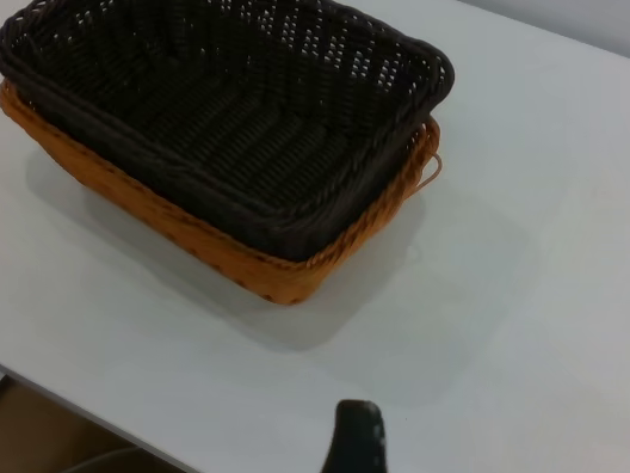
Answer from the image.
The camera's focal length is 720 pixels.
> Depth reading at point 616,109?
Around 26.8 inches.
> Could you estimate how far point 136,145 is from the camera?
Around 18.0 inches.
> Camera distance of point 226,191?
Around 17.1 inches.
